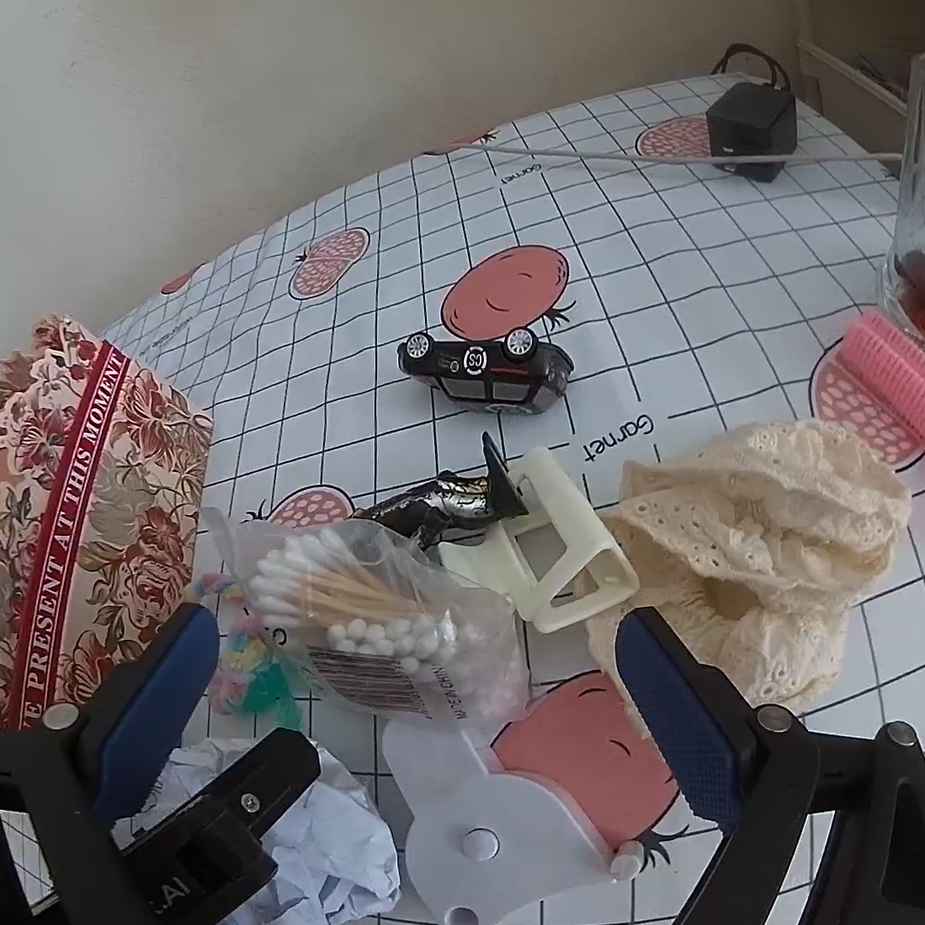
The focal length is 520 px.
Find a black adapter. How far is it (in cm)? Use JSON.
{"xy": [752, 119], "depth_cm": 18.7}
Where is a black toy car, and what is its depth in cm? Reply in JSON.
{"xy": [513, 370], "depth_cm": 18.7}
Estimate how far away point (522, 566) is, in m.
0.15
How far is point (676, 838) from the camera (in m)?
0.11
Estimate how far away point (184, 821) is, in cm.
7.7
